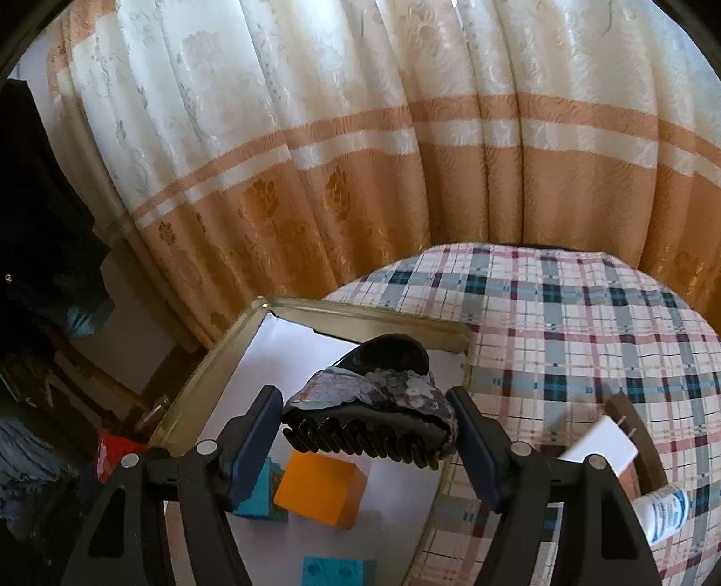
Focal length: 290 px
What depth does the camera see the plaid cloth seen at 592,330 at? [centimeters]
That's 20 centimeters.
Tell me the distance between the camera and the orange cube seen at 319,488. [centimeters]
Somewhere near 13 centimeters.
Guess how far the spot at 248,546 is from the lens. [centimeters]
12 centimeters, roughly.
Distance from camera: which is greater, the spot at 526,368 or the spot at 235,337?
The spot at 235,337 is the farther one.
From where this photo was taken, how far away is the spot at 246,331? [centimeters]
About 25 centimeters.
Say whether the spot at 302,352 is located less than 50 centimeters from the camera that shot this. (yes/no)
Yes.
